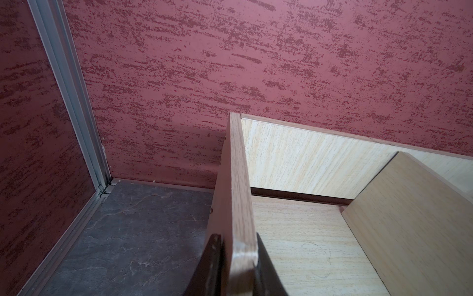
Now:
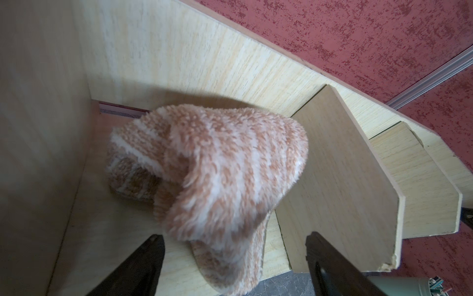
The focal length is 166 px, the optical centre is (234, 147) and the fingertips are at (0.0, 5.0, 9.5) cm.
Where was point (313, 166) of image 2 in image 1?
[414, 226]
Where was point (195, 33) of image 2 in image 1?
[294, 138]
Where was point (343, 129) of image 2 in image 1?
[434, 188]
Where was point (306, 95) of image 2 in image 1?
[381, 161]
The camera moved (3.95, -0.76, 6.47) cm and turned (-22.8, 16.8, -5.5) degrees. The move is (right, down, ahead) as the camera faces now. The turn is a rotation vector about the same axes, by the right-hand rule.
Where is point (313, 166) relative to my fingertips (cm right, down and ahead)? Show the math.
Same point in image 1: (414, 226)
Lens distortion: small
Corrected for the turn = (414, 226) rotated by (22.8, -16.8, 5.5) degrees = (318, 157)
Disparity in y = 157 − 166 = -9 px, too small to triangulate
Depth ≈ 15.5 cm
Right of the camera = (x − centre x) × depth / focal length = (313 − 234) × 15.5 / 166 = 7.4 cm
Down from the camera = (y − centre y) × depth / focal length = (166 − 147) × 15.5 / 166 = 1.8 cm
Offset = (right, down, depth) − fingertips = (7.4, 1.8, 15.5) − (0.0, 5.0, 9.5) = (7.4, -3.2, 6.0) cm
Between the fingers? no
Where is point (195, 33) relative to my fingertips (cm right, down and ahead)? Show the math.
Same point in image 1: (294, 138)
Lens distortion: small
Corrected for the turn = (294, 138) rotated by (22.8, -16.8, 5.5) degrees = (249, 73)
Disparity in x = 249 − 195 = 54 px
Pixels from centre = 249 − 234 = 15 px
Depth = (focal length × move right − pixels from centre × move ahead) / disparity = (166 × 3.95 − 15 × 6.47) / 54 = (655.7 − 97.05) / 54 = 558.65 / 54 = 10.3 cm
Right of the camera ≈ -2.4 cm
Down from the camera ≈ -6.6 cm
Offset = (right, down, depth) − fingertips = (-2.4, -6.6, 10.3) − (0.0, 5.0, 9.5) = (-2.4, -11.6, 0.8) cm
Between the fingers? no
